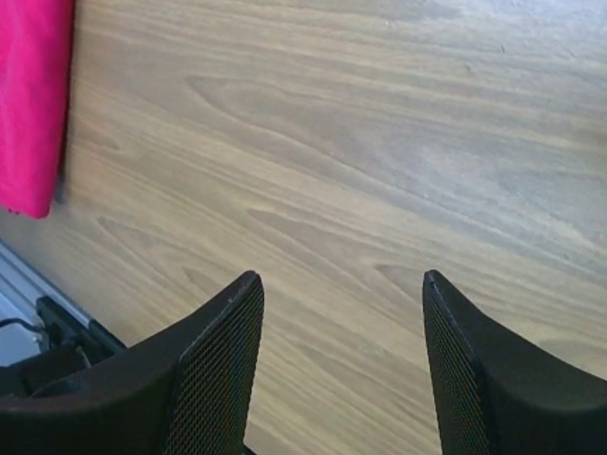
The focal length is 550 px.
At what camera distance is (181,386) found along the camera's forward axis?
0.289 ft

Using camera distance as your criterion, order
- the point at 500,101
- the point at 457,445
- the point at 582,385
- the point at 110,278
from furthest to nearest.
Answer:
the point at 110,278, the point at 500,101, the point at 457,445, the point at 582,385

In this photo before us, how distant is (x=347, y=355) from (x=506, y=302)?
109 millimetres

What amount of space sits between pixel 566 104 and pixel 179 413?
0.610 ft

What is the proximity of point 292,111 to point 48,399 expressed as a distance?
25.2 cm

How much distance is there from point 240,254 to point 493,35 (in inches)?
8.31

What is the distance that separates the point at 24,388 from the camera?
48.4 centimetres

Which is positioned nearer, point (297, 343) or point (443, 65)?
point (443, 65)

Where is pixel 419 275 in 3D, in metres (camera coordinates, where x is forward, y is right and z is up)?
(0.272, 0.058, -0.024)

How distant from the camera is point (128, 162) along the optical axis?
1.423ft

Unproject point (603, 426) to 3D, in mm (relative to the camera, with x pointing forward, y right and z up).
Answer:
(42, 24, -16)

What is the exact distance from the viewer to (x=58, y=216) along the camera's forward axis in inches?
21.20

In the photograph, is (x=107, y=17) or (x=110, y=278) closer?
(x=107, y=17)

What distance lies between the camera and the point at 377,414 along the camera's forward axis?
313 mm

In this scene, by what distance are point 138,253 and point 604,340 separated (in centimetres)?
34.9

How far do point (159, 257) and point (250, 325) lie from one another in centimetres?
31.5

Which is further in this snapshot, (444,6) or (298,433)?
(298,433)

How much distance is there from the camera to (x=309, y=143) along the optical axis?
30.2 cm

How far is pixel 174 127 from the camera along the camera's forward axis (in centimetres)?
38.2

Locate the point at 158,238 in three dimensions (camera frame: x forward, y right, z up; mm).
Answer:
(428, -108, -7)

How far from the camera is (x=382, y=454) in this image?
0.318 m

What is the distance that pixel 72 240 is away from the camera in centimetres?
53.1

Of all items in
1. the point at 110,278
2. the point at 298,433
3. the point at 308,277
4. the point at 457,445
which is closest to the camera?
the point at 457,445
